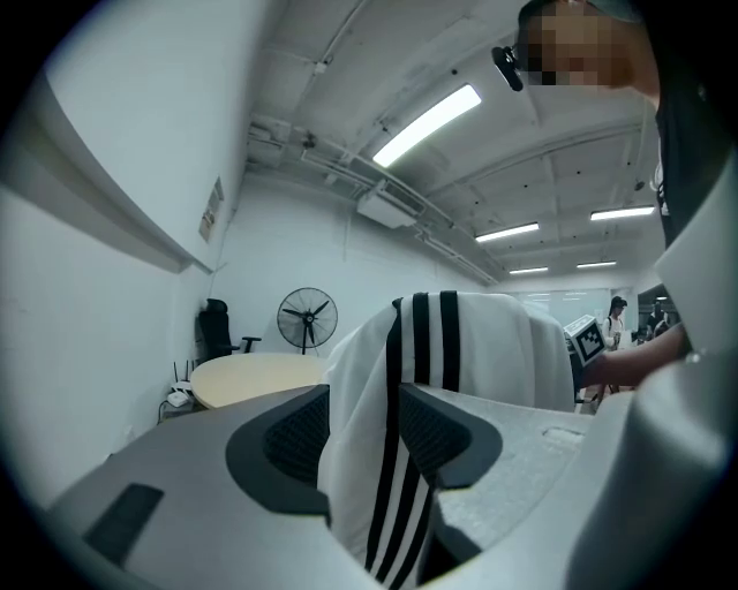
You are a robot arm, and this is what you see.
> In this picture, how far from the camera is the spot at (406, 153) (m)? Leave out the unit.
2.12
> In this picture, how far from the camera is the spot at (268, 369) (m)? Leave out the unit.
1.04
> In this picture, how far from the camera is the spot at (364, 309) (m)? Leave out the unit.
3.03
